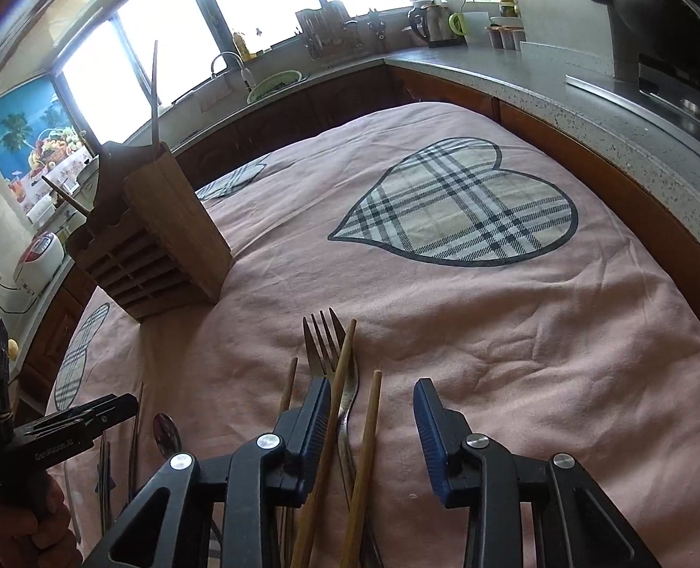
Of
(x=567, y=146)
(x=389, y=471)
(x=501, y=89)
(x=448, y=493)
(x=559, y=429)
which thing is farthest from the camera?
(x=501, y=89)

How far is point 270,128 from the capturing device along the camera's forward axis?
119.2 centimetres

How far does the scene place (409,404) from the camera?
0.133 meters

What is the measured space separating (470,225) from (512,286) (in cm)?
6.4

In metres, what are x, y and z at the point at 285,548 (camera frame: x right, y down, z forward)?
(-0.035, 0.127, 0.099)

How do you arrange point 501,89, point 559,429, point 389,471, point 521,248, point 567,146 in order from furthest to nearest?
1. point 501,89
2. point 567,146
3. point 521,248
4. point 389,471
5. point 559,429

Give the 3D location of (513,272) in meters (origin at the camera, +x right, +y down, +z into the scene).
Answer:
(0.096, -0.009, 0.158)

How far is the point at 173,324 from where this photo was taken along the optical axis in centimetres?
25.2

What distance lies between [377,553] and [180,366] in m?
0.199

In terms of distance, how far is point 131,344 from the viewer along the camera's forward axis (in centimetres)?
26.4

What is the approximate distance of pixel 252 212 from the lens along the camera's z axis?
13.61 inches

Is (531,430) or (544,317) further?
(544,317)

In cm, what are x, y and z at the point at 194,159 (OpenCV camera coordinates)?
(-76.4, -61.8, 122.9)

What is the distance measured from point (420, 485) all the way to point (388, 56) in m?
1.391

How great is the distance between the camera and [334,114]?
1.175 metres

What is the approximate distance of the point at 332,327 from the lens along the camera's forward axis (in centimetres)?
17.7

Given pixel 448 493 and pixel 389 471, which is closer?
pixel 448 493

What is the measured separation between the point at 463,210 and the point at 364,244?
0.081 meters

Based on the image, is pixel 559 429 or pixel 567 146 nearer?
pixel 559 429

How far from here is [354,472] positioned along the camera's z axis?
117mm

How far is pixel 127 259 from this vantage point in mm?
214

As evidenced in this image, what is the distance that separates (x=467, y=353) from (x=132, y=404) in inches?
9.72

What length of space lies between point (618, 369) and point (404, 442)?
11.2 centimetres
